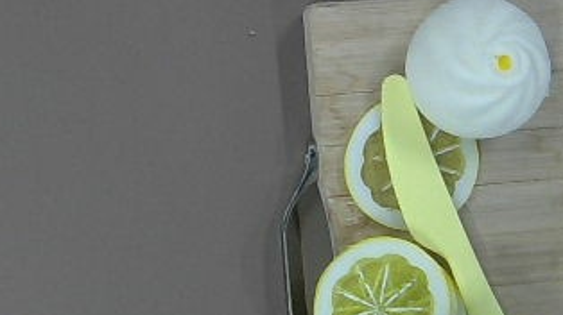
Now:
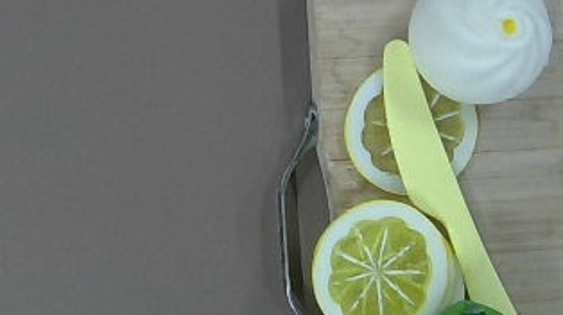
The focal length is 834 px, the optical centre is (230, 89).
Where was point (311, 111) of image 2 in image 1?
[310, 147]
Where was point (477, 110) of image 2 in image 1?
[478, 143]
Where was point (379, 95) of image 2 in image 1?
[378, 131]
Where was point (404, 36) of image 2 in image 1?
[402, 71]
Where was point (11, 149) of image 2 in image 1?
[16, 191]
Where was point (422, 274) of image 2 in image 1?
[424, 311]
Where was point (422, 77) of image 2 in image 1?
[420, 112]
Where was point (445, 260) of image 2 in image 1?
[448, 295]
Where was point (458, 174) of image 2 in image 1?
[459, 208]
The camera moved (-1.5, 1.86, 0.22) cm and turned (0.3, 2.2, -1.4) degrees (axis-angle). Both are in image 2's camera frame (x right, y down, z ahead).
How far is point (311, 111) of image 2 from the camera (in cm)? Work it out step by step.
Match in image 1: (310, 147)
Lens distortion: small
Without the rotation = (310, 147) rotated by (-0.3, -2.2, 1.4) degrees = (276, 153)
Shift in y = 153 - 111 = 42 px
Pixels from centre = 153 - 89 = 64 px
Depth = (focal length * move down - pixels from centre * move ahead) / shift = (834 * 1.86 - 64 * 0.22) / 42 = (1551.24 - 14.08) / 42 = 1537.16 / 42 = 36.6 cm
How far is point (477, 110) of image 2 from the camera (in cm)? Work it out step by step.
Match in image 1: (478, 143)
Lens distortion: small
Without the rotation = (478, 143) rotated by (-0.3, -2.2, 1.4) degrees = (442, 152)
Shift in y = 152 - 110 = 42 px
Pixels from centre = 152 - 89 = 63 px
Depth = (focal length * move down - pixels from centre * move ahead) / shift = (834 * 1.86 - 63 * 0.22) / 42 = (1551.24 - 13.86) / 42 = 1537.38 / 42 = 36.6 cm
